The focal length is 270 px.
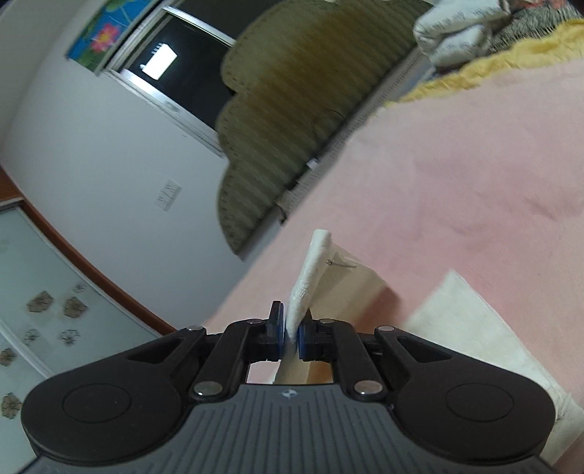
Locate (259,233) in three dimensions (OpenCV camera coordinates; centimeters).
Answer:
(-18.5, -8.1, 151.8)

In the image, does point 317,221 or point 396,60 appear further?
point 396,60

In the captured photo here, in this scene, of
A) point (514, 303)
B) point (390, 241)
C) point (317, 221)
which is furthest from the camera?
point (317, 221)

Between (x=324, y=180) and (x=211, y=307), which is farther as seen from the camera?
(x=211, y=307)

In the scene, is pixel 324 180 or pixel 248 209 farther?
pixel 248 209

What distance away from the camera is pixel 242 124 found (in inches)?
51.05

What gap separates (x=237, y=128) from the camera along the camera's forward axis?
1.30 m

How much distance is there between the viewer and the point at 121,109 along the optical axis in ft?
4.13

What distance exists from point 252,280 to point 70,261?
1.65m

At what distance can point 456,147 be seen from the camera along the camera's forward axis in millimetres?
244

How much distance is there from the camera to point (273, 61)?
1.18 m

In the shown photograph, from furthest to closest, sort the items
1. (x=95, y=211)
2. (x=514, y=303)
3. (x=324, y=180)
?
1. (x=95, y=211)
2. (x=324, y=180)
3. (x=514, y=303)

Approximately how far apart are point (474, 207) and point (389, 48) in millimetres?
1486

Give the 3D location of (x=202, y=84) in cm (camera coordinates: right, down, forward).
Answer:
(-51.3, -93.8, 130.0)

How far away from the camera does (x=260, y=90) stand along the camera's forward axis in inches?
48.65

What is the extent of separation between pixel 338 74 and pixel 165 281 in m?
1.58

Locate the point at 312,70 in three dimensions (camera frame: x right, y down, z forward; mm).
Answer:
(104, -921, 1202)

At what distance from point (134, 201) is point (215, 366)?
1.69 m

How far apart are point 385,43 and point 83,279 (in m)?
2.36

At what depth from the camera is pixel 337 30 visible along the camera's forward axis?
1.11 metres

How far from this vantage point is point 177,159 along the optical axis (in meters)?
1.38

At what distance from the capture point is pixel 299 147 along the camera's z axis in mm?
1346

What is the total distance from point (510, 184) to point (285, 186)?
1.29 m
